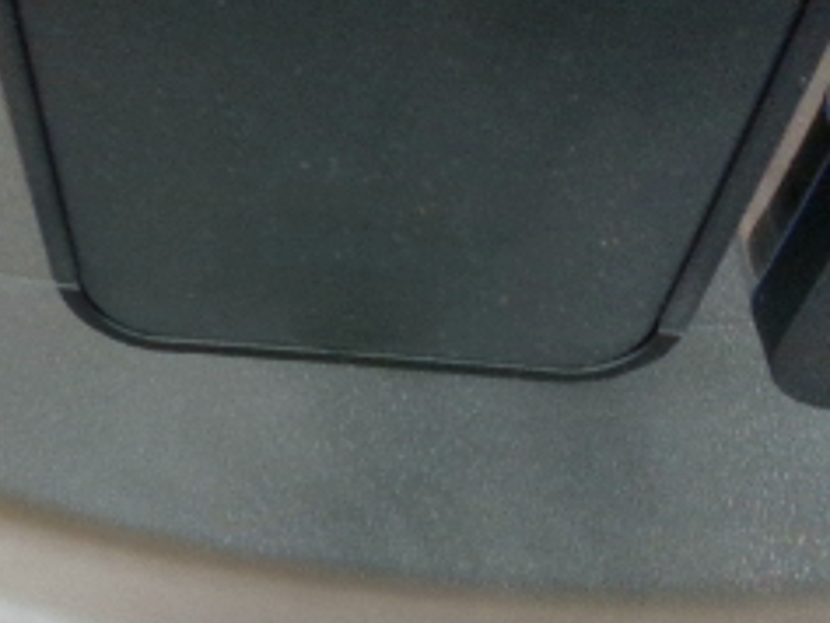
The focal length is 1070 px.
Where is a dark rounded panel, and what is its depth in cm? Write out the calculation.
Pixel: (372, 138)
Edges: (26, 169), (726, 169)
Span in pixels = 726 − 26 = 700 px
Actual span ≈ 11.3 cm
Distance from the camera = focal length × actual span ÷ span in pixels = 1070 × 11.3 ÷ 700 = 17.3 cm
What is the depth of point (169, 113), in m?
0.168
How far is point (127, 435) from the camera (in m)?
0.327
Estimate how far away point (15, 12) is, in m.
0.156
